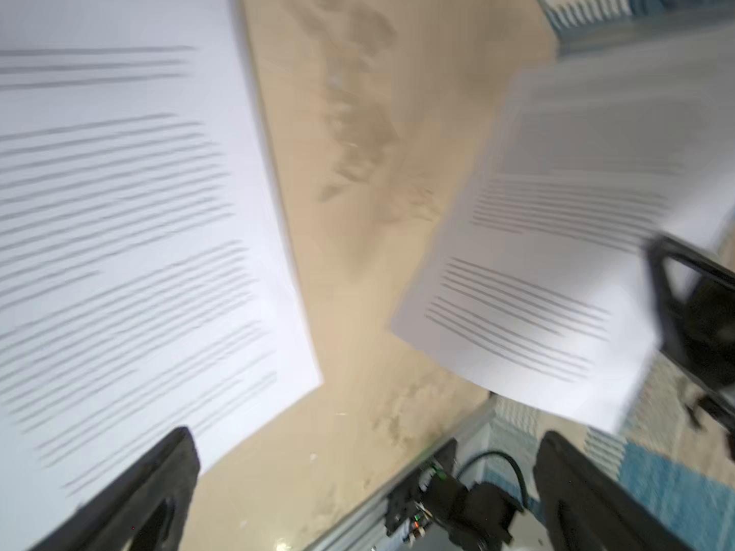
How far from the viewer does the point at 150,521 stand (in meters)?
0.083

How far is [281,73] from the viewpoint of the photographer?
24.3 centimetres

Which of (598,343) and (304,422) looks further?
(304,422)

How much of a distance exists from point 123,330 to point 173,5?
7.03 inches

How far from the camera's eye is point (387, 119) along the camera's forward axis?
33.0cm

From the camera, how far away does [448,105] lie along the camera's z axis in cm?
39.9

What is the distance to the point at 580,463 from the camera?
0.078 metres

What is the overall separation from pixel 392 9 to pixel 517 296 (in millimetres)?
264

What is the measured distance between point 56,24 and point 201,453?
262 mm

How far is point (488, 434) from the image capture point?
0.776 metres

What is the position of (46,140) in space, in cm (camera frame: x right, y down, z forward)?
(-15.6, -6.2, 16.8)

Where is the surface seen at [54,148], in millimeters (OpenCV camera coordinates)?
(-154, -59, 171)

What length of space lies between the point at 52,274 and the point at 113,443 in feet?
0.352

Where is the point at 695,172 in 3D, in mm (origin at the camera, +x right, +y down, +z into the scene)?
(217, -64, 215)

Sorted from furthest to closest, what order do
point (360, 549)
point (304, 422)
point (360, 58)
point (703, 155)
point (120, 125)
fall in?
point (360, 549) > point (304, 422) > point (360, 58) > point (703, 155) > point (120, 125)

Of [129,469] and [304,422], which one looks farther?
[304,422]

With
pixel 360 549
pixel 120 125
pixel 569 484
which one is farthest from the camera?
pixel 360 549

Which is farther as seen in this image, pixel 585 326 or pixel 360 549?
pixel 360 549

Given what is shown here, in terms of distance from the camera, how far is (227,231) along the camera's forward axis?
24.2cm

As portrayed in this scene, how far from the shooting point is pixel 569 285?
0.240m

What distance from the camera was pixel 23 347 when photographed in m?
0.181

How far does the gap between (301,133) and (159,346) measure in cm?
17.3

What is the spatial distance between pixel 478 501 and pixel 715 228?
45.1cm
